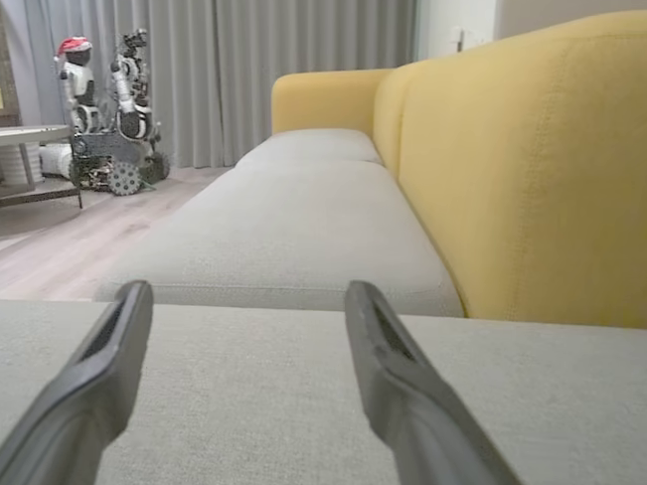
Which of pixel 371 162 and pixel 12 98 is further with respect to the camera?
pixel 12 98

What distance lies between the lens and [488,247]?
711mm

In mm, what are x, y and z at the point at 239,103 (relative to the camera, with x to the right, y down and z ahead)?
(-646, -1058, 3720)

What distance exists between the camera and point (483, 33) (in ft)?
6.31

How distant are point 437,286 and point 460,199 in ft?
0.57

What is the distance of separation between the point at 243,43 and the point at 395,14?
3.516ft

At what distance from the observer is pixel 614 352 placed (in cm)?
48.2

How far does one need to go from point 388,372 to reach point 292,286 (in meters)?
0.63

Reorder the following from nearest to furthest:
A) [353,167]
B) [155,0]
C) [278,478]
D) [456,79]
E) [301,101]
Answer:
[278,478]
[456,79]
[353,167]
[301,101]
[155,0]

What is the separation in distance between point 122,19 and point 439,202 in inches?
137.76

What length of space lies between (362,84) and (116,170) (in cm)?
152.3

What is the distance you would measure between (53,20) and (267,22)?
5.574ft

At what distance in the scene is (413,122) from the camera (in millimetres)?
1400

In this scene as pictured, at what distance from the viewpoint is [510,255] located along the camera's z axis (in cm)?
66.5

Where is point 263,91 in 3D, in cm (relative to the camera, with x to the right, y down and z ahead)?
(-45.1, -112.9, 368.8)

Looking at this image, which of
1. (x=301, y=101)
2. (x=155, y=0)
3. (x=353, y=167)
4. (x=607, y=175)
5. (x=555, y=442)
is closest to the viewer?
(x=555, y=442)

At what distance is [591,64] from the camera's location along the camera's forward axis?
587mm

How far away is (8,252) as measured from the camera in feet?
6.04

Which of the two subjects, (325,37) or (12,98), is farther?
(325,37)

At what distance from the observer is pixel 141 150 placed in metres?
3.03

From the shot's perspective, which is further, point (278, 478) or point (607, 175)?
point (607, 175)

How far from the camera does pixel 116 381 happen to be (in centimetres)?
7.8

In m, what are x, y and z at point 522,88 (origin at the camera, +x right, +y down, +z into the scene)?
(0.237, -0.186, 0.642)
